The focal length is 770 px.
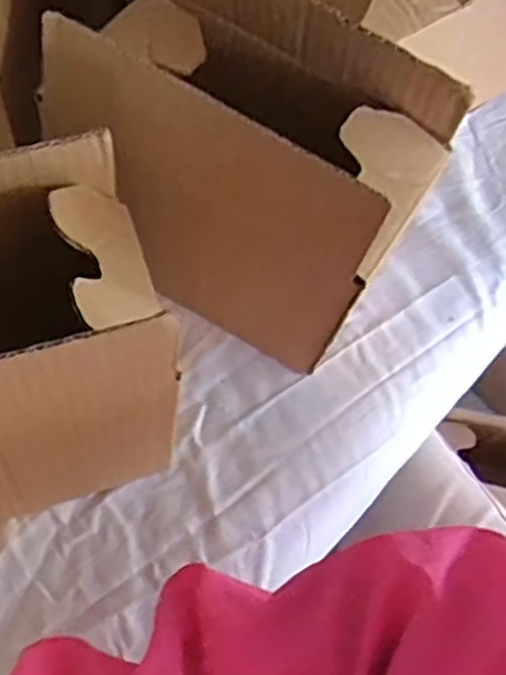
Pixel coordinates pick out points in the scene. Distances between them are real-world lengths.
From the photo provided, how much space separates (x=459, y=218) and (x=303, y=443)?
195 millimetres

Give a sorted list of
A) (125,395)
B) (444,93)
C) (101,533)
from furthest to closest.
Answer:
1. (101,533)
2. (444,93)
3. (125,395)

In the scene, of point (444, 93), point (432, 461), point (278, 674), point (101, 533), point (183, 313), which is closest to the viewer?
point (278, 674)

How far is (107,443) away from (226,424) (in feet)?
0.340

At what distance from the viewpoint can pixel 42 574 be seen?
37.9cm

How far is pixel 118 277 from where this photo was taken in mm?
318

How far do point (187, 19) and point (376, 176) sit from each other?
129 millimetres

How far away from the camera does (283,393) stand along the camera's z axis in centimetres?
44.5

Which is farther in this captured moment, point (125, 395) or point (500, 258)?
point (500, 258)

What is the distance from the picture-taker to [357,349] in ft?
1.537

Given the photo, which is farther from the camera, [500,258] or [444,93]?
[500,258]

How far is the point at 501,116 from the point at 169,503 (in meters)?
0.363

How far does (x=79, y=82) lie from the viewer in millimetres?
344

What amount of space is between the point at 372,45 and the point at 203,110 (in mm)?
85

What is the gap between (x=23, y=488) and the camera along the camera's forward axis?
0.355 metres

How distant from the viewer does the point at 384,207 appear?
0.315 meters

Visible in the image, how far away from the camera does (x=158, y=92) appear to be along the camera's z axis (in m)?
0.330

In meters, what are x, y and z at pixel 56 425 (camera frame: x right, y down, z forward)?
(-0.080, 0.036, 0.305)

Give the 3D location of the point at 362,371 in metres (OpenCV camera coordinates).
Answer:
(0.064, 0.022, 0.463)

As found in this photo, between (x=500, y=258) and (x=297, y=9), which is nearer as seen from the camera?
(x=297, y=9)

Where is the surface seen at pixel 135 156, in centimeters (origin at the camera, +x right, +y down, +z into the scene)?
(-5.6, -8.4, 36.6)

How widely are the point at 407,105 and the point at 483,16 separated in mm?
223

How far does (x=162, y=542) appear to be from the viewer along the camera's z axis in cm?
39.6
